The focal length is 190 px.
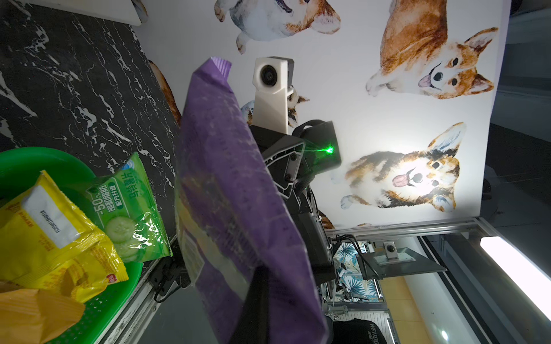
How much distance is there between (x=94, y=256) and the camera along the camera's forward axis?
0.23 meters

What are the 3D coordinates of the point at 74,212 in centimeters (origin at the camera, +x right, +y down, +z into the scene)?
(-21.8, 4.7, 21.5)

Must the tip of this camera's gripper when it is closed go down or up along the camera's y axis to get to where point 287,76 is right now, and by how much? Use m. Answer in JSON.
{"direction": "up", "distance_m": 0.158}

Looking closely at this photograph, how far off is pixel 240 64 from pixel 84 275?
58.6 centimetres

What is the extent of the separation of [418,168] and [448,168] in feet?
0.28

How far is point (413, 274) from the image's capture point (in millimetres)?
554

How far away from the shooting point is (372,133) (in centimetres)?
60.7

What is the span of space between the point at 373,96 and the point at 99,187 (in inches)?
25.95

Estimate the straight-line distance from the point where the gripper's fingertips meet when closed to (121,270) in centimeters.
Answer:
26.3

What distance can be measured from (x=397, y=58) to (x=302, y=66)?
254mm

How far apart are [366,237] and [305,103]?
0.53 metres

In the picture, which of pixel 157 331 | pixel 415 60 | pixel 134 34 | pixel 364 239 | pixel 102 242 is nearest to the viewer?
pixel 102 242

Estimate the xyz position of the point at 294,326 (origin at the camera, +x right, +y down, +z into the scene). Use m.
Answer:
(0.009, 0.050, 0.065)

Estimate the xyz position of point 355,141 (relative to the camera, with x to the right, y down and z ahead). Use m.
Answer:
(0.282, -0.080, 0.627)

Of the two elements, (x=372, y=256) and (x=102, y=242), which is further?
(x=372, y=256)

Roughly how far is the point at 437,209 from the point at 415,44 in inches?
20.08

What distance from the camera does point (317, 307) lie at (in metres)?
0.07

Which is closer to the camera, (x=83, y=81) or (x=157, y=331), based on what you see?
(x=83, y=81)

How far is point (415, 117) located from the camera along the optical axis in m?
0.57

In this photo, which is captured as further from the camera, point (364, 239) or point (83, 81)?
point (364, 239)

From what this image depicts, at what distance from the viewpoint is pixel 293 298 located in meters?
0.07

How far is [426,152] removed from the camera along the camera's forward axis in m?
0.60

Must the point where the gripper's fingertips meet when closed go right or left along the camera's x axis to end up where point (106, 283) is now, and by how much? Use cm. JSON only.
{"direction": "left", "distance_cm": 20.8}

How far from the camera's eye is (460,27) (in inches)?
18.62

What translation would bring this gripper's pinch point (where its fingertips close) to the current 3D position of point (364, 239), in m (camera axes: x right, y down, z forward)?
(0.365, 0.207, 0.643)

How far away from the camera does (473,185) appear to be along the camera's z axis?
611mm

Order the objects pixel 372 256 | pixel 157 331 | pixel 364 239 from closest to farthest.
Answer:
pixel 157 331, pixel 372 256, pixel 364 239
